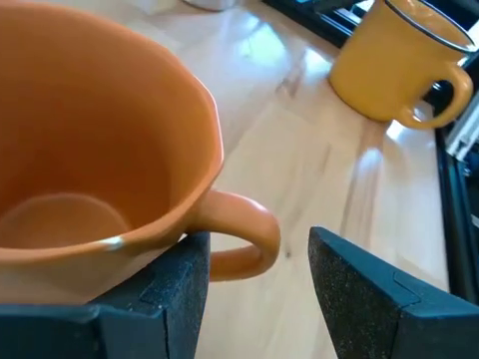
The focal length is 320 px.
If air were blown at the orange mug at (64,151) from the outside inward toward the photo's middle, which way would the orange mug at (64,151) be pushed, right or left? right
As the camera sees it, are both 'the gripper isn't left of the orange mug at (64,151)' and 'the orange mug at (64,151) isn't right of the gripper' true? yes
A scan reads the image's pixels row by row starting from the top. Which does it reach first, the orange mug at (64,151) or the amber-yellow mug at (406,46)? the amber-yellow mug
